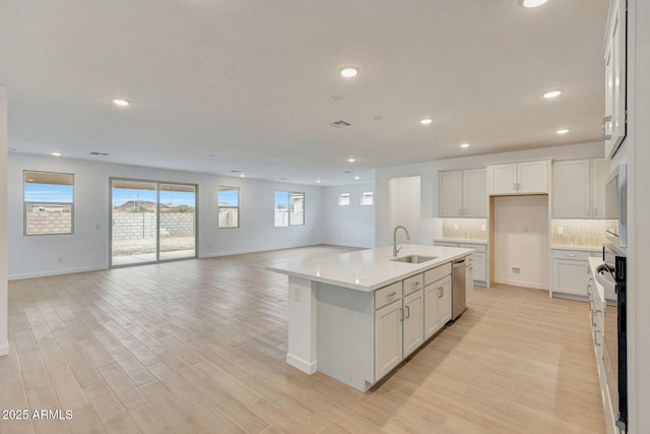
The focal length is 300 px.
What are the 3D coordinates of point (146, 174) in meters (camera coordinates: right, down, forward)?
(-4.72, -1.13, 8.05)

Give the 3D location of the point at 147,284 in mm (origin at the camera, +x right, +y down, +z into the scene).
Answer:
(-3476, 1315, 5969)

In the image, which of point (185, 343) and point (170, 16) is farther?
point (185, 343)

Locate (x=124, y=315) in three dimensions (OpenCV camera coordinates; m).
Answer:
(-2.73, 1.34, 4.14)

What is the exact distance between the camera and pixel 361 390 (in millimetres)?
2395

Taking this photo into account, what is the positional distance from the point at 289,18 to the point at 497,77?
1.90 m

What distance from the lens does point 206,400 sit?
2285 millimetres

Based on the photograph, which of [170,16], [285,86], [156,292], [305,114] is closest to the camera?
[170,16]

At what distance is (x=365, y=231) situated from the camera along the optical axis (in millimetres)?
11875

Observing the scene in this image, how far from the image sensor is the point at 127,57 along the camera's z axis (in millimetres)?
2355

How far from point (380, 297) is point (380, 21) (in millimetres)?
1913

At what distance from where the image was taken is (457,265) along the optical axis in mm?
3826

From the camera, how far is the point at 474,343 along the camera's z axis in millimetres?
3289

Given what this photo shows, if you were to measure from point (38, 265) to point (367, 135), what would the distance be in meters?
7.39

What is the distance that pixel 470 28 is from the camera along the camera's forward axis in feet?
6.48

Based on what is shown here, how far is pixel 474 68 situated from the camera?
2510 mm

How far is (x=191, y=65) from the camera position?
2.49 metres

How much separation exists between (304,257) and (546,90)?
7712 millimetres

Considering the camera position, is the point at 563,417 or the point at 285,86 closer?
the point at 563,417

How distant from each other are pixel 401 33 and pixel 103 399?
11.2 ft

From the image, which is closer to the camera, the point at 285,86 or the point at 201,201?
the point at 285,86

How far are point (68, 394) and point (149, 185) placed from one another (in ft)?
22.4

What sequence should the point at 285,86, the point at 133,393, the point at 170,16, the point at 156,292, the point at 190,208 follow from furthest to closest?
1. the point at 190,208
2. the point at 156,292
3. the point at 285,86
4. the point at 133,393
5. the point at 170,16
